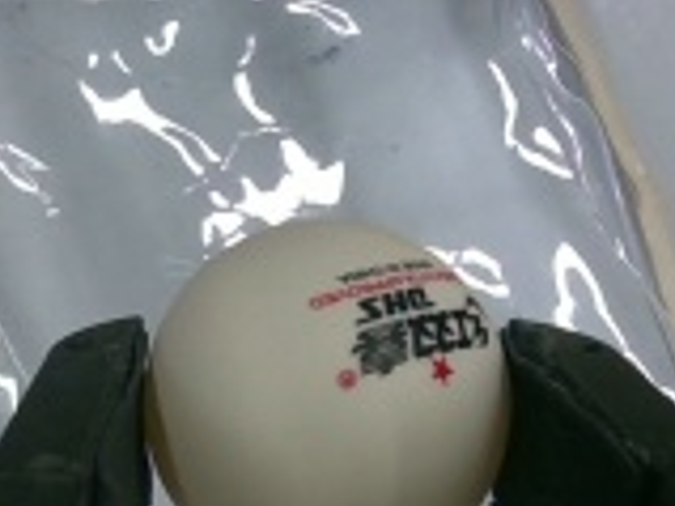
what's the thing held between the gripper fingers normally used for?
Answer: playing table tennis
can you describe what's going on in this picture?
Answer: two dark gripper fingers are on either side of an off-white ball with black and red printing on it. behind it is a shiny, wrinkled clear plastic sheet or bag over a grey surface. there's a tan strip along the right edge.
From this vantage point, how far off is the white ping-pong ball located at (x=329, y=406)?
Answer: 0.080 metres
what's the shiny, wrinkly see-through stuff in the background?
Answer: clear plastic sheet or bag
